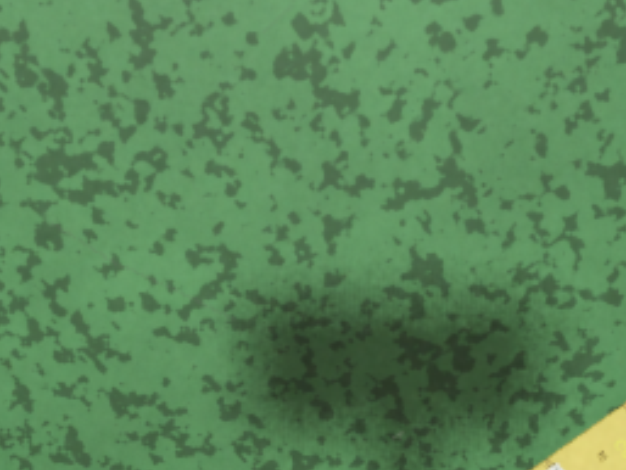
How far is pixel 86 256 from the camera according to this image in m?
0.222

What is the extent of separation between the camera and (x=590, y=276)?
0.220 meters

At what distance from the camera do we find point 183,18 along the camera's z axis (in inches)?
8.08

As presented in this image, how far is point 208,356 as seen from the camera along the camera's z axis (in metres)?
0.230
